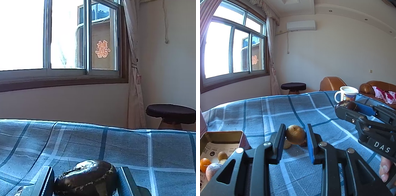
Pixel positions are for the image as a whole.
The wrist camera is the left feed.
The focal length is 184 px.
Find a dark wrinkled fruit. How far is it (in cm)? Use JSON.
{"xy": [86, 184], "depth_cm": 9.9}
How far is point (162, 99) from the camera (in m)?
2.35
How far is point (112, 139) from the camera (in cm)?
40.7
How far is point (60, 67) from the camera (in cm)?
169.1
